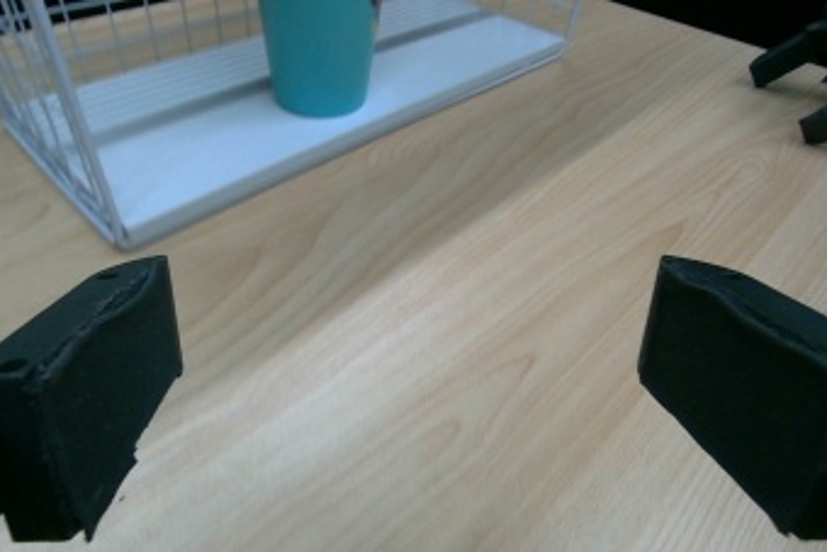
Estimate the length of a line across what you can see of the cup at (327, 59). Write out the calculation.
Real size ≈ 5.9 cm
Opposite edges: (268, 59), (370, 59)
Size in pixels = 370 - 268 = 102 px
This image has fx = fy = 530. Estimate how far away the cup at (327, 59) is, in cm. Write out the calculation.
Depth = focal length × real size / size in pixels = 530 × 5.9 / 102 = 30.7 cm
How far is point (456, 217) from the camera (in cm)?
29.0
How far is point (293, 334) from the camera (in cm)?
22.6
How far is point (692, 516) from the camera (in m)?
0.181
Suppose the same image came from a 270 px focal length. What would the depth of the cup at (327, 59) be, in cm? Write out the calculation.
Depth = focal length × real size / size in pixels = 270 × 5.9 / 102 = 15.6 cm
